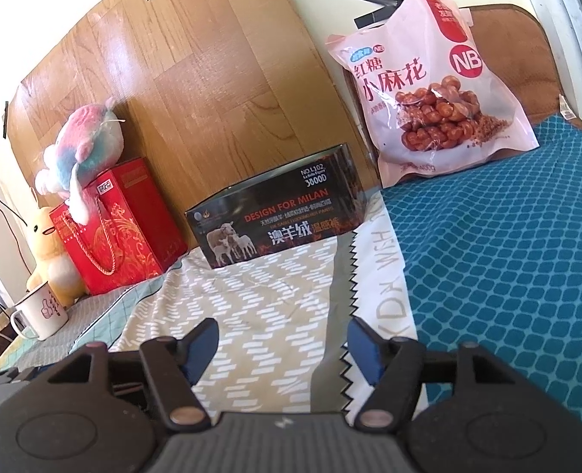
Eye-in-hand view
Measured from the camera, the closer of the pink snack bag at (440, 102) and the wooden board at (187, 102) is the pink snack bag.
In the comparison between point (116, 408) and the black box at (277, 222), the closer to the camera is point (116, 408).
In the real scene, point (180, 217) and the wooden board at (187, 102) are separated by 22 centimetres, point to point.
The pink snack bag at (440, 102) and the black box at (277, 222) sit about 23 centimetres from each other.
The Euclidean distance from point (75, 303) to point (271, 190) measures 50 centimetres.
